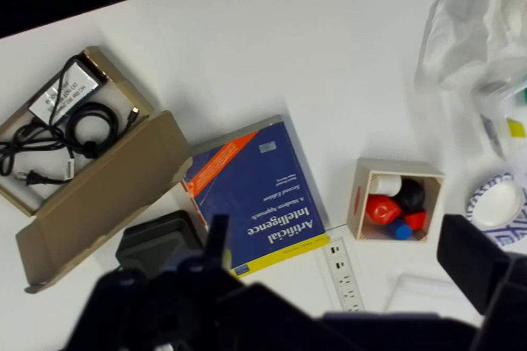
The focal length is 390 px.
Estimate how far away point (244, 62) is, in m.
0.599
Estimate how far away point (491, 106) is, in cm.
61.0
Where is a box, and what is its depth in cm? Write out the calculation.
Location: (418, 171)
Edge pixels: (350, 197), (436, 204)
Size in the image = √((436 - 350)² + (204 - 197)²) = 86 px
Physical size ≈ 14.8 cm
Depth = focal length × physical size / size in the image = 390 × 14.8 / 86 = 67.1 cm
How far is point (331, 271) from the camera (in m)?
0.763
